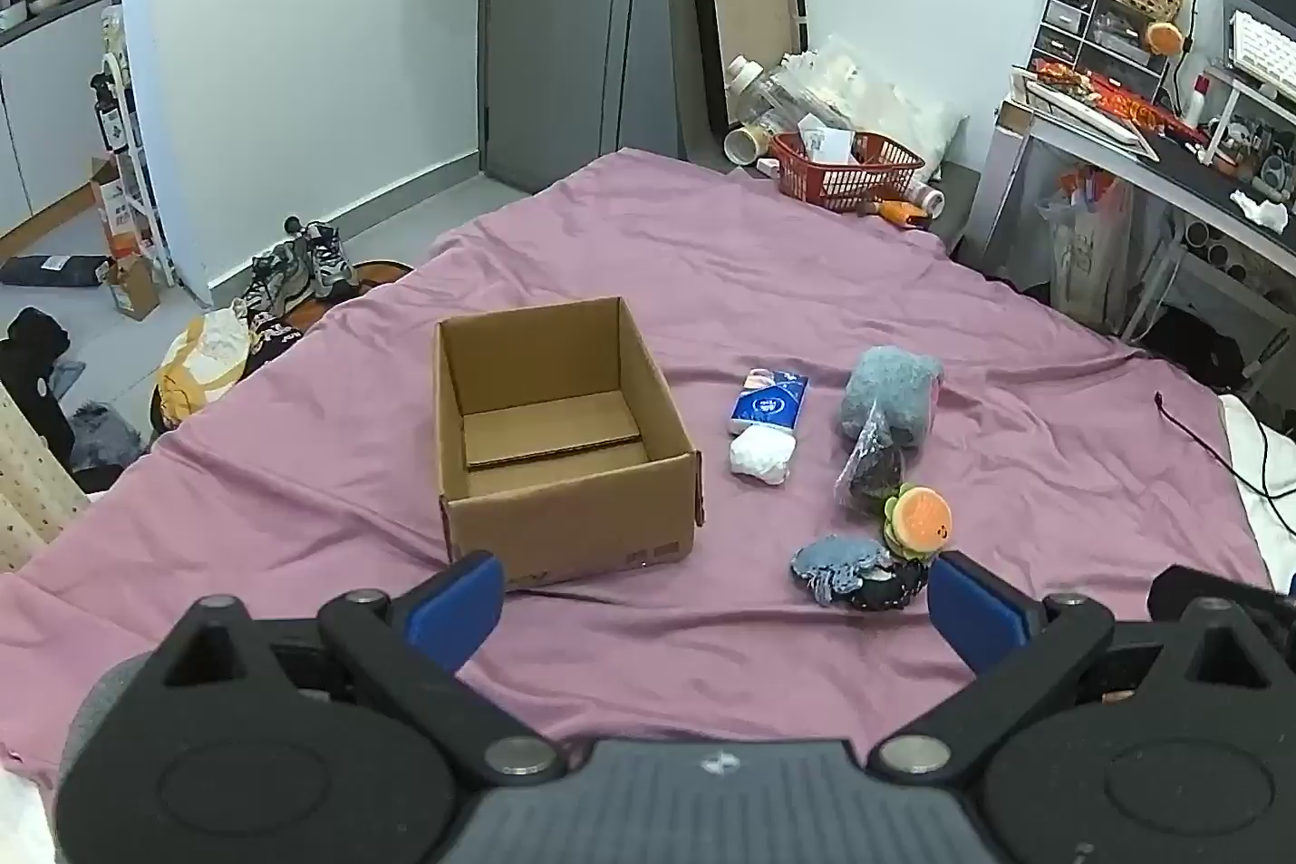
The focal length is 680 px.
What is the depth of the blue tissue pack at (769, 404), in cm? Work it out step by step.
True size ≈ 4.9 cm
Opposite edges: (739, 396), (798, 413)
Size in pixels = √((798 - 739)² + (413 - 396)²) = 61 px
Depth = focal length × true size / size in pixels = 680 × 4.9 / 61 = 54.6 cm
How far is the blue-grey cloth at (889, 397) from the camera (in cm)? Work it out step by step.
True size ≈ 6.8 cm
Opposite edges: (846, 388), (933, 408)
Size in pixels = √((933 - 846)² + (408 - 388)²) = 89 px
Depth = focal length × true size / size in pixels = 680 × 6.8 / 89 = 52.0 cm
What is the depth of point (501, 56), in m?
1.569
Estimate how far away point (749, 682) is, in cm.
38.1
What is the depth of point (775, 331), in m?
0.647
